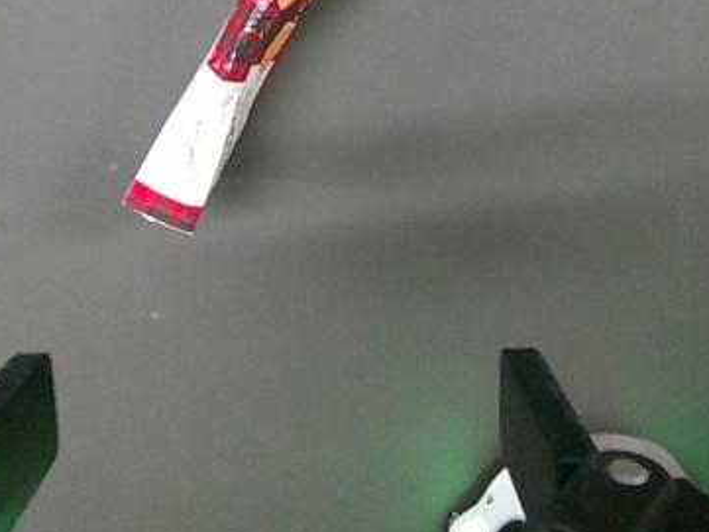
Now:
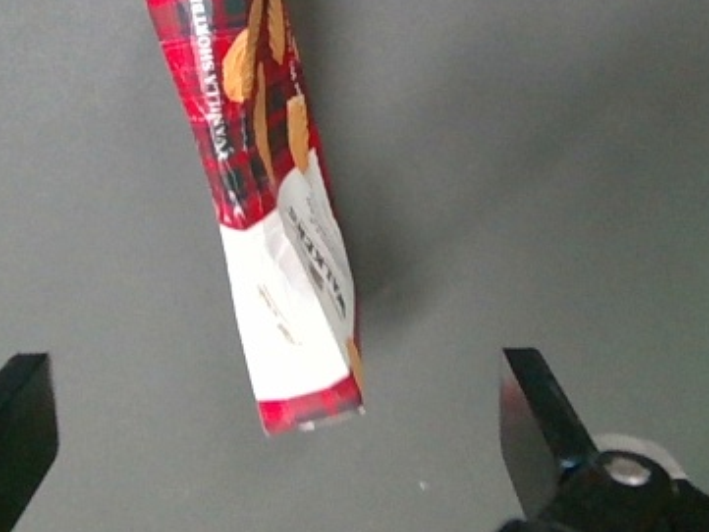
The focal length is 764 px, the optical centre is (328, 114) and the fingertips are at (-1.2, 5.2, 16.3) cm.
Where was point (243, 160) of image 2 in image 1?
[254, 41]
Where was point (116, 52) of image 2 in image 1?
out of view
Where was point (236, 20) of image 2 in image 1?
out of view
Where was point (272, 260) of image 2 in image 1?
[220, 109]
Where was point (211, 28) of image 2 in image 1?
out of view
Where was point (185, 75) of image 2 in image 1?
out of view
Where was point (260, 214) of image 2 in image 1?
[235, 78]
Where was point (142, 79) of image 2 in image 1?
out of view
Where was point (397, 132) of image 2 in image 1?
[327, 93]
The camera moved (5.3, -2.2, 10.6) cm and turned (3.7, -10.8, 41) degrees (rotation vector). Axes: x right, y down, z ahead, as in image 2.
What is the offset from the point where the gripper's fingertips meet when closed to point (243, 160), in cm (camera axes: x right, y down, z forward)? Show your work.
Same point in image 1: (254, 41)
Lens distortion: small
Without the rotation = (254, 41) rotated by (-3.7, 10.8, -41) degrees = (374, 103)
Parallax in x = 374 - 243 = 131 px
Pixels from centre = 374 - 328 = 46 px
Depth = (focal length · move right - pixels from centre · move ahead) / parallax = (764 · 5.3 - 46 · 10.6) / 131 = (4049.2 - 487.6) / 131 = 3561.6 / 131 = 27.2 cm
Right of the camera = (x - centre x) · depth / focal length = (243 - 328) · 27.2 / 764 = -3.0 cm
Down from the camera = (y - centre y) · depth / focal length = (160 - 114) · 27.2 / 764 = 1.6 cm
From the fingertips = (right, down, depth) - fingertips = (-3.0, 1.6, 27.2) - (-1.2, 5.2, 16.3) = (-1.8, -3.6, 10.9) cm
Between the fingers? no
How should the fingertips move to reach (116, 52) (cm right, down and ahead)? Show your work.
Same point in image 1: out of view, so can't triangulate
Depth ≈ 37.3 cm
Right of the camera = (x - centre x) · depth / focal length = (116 - 328) · 37.3 / 764 = -10.4 cm
Down from the camera = (y - centre y) · depth / focal length = (52 - 114) · 37.3 / 764 = -3.0 cm
From the fingertips = (right, down, depth) - fingertips = (-10.4, -3.0, 37.3) - (-1.2, 5.2, 16.3) = (-9.2, -8.2, 21.0) cm
Between the fingers? no
